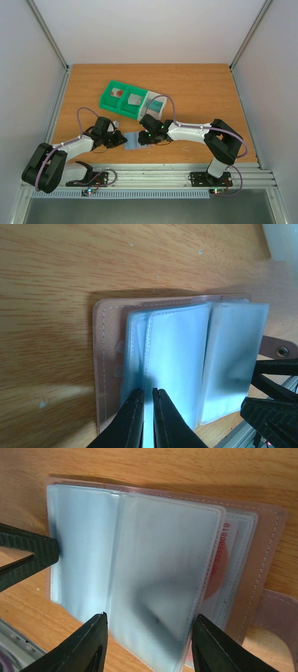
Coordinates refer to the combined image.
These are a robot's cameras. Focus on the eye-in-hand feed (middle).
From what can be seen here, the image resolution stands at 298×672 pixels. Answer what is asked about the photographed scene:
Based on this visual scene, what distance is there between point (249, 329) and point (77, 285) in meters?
0.12

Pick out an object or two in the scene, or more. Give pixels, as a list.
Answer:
- clear sleeve (177, 364)

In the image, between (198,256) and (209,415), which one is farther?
(209,415)

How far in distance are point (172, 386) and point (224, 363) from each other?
5.0 centimetres

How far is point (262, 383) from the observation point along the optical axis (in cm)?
16.0

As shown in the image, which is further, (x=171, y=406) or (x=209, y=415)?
(x=209, y=415)

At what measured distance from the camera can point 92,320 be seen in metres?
0.08

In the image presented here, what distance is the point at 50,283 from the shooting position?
0.06 m

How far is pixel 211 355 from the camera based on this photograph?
0.13 meters

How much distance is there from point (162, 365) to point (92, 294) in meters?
0.05

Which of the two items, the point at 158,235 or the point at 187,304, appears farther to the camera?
the point at 187,304

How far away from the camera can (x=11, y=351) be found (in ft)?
0.20

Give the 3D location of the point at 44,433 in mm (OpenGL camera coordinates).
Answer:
(-43, -41, -75)

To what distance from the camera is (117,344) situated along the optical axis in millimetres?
85

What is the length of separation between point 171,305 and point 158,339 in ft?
0.08

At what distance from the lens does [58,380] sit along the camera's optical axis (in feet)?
0.24

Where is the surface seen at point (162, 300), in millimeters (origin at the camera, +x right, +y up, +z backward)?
(8, 18, -97)

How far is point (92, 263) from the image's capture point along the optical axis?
0.231ft
